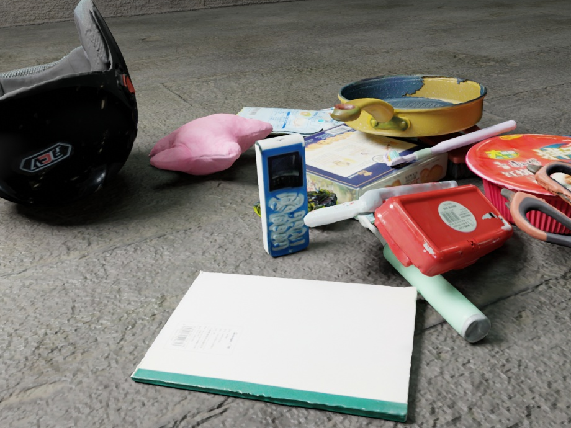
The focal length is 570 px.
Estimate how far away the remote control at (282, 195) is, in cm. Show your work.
Edge pixels: (279, 136), (286, 254)
True size across the line of sight ≈ 12.1 cm
Apparent size = √((286 − 279)² + (254 − 136)²) = 118 px
Distance = focal length × true size ÷ apparent size = 570 × 12.1 ÷ 118 = 58.4 cm
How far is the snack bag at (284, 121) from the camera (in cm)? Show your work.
Edge pixels: (237, 114), (330, 115)
True size across the line of sight ≈ 15.4 cm
Apparent size = √((330 − 237)² + (115 − 114)²) = 93 px
Distance = focal length × true size ÷ apparent size = 570 × 15.4 ÷ 93 = 94.4 cm
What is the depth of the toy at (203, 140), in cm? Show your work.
Edge pixels: (149, 161), (272, 127)
True size across the line of sight ≈ 18.3 cm
Apparent size = √((272 − 149)² + (161 − 127)²) = 128 px
Distance = focal length × true size ÷ apparent size = 570 × 18.3 ÷ 128 = 81.5 cm
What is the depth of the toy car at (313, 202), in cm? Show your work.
Edge pixels: (255, 212), (336, 196)
True size across the line of sight ≈ 9.7 cm
Apparent size = √((336 − 255)² + (212 − 196)²) = 83 px
Distance = focal length × true size ÷ apparent size = 570 × 9.7 ÷ 83 = 66.6 cm
